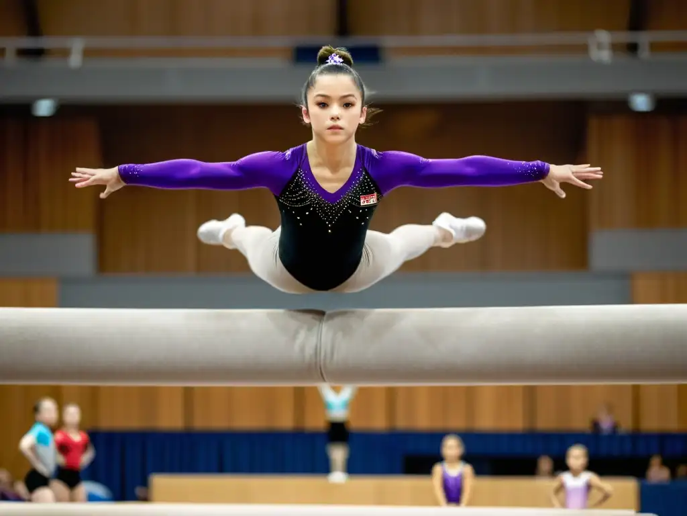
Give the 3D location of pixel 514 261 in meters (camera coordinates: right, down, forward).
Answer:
(2.43, 0.04, 23.55)

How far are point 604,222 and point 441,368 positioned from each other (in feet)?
56.2

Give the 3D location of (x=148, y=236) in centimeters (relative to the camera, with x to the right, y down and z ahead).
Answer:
(-280, -30, 2387)

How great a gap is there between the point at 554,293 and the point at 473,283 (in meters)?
0.96

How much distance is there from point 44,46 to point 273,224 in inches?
203

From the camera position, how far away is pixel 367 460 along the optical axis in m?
20.0

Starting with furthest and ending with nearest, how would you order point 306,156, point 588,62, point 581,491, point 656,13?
point 656,13
point 588,62
point 581,491
point 306,156

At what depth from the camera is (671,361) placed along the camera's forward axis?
4.48m

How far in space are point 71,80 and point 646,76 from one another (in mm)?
6676

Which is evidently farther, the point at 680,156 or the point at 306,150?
the point at 680,156

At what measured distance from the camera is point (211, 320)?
4801mm

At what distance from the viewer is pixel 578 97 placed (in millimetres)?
19547

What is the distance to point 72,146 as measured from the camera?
2253 centimetres

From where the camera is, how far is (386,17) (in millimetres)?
23281

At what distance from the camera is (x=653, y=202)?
21875 millimetres

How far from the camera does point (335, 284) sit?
16.9ft

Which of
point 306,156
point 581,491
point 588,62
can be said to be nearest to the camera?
point 306,156

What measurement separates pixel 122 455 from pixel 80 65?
486 cm

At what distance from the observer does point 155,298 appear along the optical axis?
64.3 ft

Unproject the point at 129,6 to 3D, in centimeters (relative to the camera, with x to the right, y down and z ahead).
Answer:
(-298, -351, 2319)

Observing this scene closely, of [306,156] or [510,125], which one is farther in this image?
[510,125]

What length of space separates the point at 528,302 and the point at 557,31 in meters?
5.09

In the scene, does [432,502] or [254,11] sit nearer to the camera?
[432,502]
